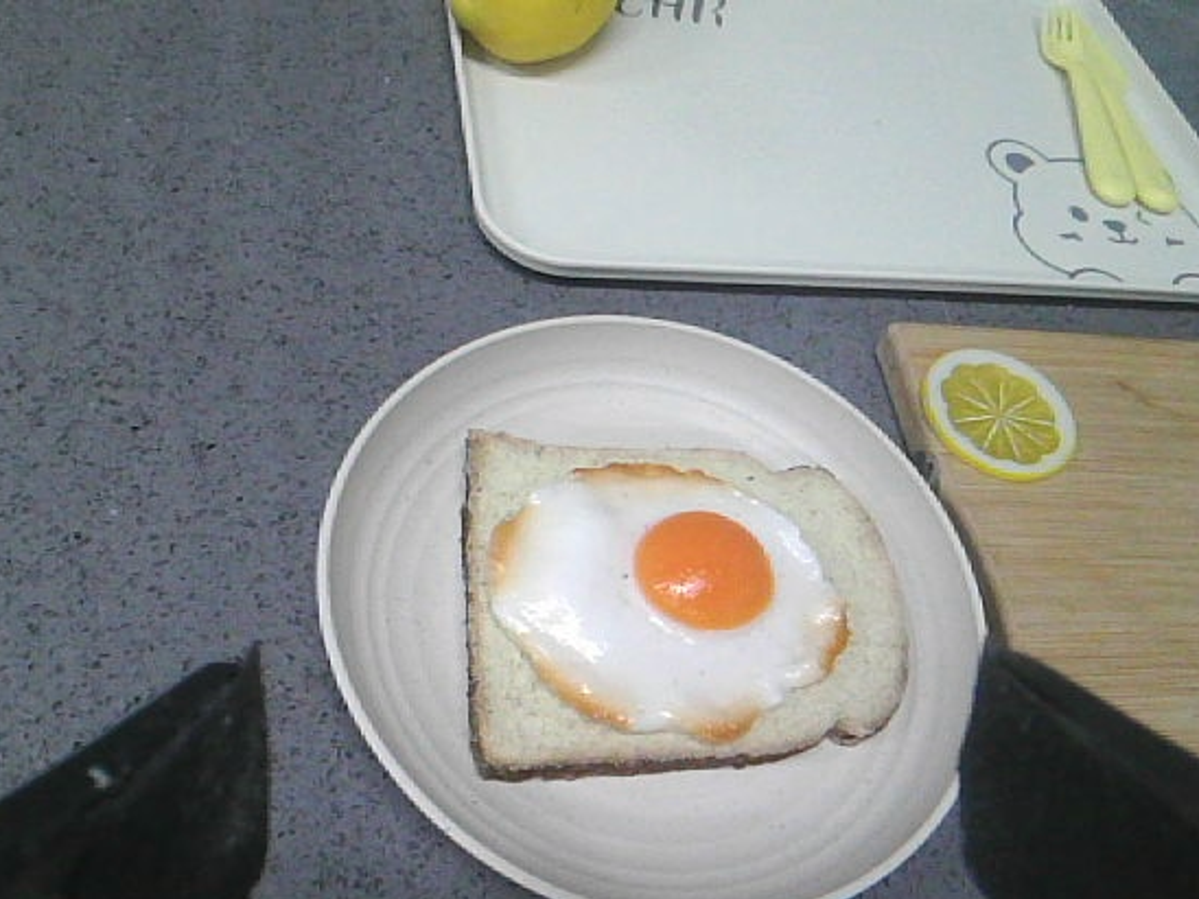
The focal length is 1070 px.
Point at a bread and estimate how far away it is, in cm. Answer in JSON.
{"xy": [526, 733], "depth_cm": 28.6}
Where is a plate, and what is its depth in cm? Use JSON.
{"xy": [769, 843], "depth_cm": 29.4}
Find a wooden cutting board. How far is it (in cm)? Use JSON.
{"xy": [1147, 569], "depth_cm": 36.9}
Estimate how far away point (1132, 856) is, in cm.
8.0
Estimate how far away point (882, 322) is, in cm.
43.5
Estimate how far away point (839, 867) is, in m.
0.284
